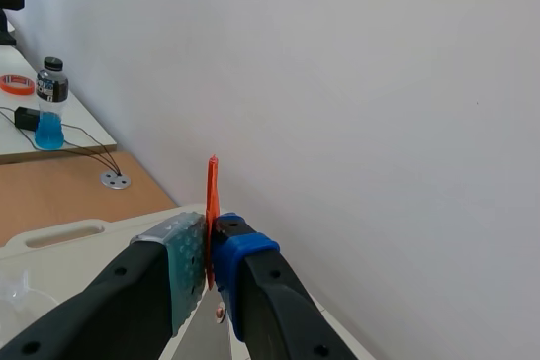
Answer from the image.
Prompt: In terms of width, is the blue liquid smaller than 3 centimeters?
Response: No.

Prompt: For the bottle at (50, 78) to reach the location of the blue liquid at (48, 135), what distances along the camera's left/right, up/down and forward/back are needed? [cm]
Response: Left 5.4 centimeters / down 10.8 centimeters / forward 9.8 centimeters.

